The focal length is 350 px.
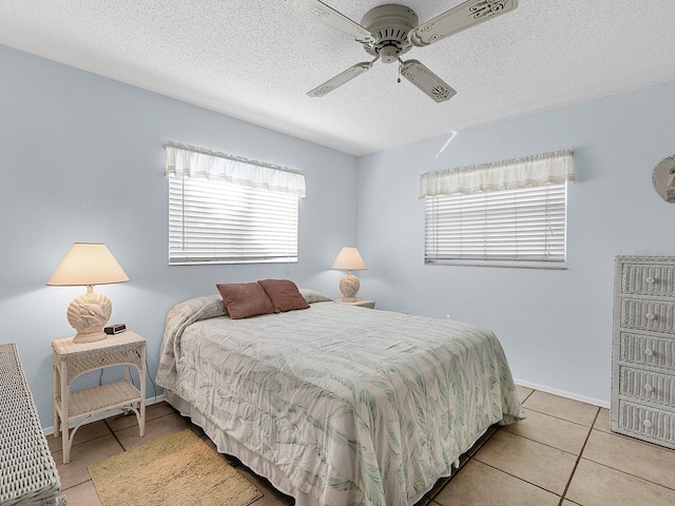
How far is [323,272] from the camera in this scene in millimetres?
4316

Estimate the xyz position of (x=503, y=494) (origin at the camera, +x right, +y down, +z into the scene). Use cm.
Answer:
(87, 127, 182)

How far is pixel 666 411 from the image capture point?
229 centimetres

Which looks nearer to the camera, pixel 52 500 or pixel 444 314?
pixel 52 500

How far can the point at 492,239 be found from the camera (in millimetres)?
3555

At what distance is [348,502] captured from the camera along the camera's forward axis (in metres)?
1.36

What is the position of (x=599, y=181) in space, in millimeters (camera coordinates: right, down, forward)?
(2194, -596, 2906)

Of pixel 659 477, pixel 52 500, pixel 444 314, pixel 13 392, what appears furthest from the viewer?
pixel 444 314

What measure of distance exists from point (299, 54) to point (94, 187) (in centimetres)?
178

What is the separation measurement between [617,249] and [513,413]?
161 cm

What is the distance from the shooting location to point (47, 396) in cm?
241

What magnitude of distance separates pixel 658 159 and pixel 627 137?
0.28 m

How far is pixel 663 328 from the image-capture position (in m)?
2.31

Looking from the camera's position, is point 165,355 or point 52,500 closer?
point 52,500

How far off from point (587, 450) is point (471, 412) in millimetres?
886

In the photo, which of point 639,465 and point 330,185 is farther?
point 330,185

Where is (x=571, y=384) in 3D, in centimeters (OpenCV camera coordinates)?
(207, 116, 307)

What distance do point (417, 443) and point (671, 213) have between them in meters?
2.63

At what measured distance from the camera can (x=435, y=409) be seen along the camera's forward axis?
1.80 meters

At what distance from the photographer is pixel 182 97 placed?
298cm

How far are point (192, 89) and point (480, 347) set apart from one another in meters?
2.93

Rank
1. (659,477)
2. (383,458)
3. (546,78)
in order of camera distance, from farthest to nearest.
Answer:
1. (546,78)
2. (659,477)
3. (383,458)

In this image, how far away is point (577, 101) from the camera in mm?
2994
